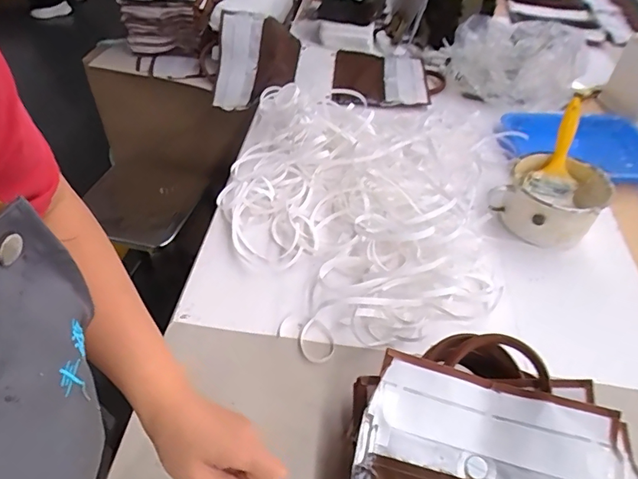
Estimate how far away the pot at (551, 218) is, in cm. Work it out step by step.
Edge pixels: (587, 163), (519, 238)
Actual size ≈ 15.7 cm
Size in pixels = √((587 - 519)² + (238 - 163)²) = 101 px
Focal length ≈ 460 px
Distance from the camera = focal length × actual size / size in pixels = 460 × 15.7 / 101 = 71.5 cm
